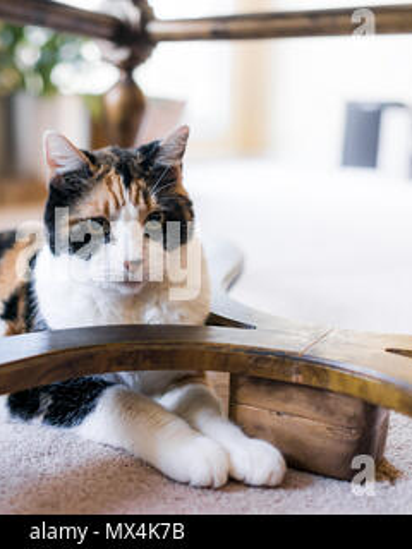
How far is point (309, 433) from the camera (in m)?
0.799
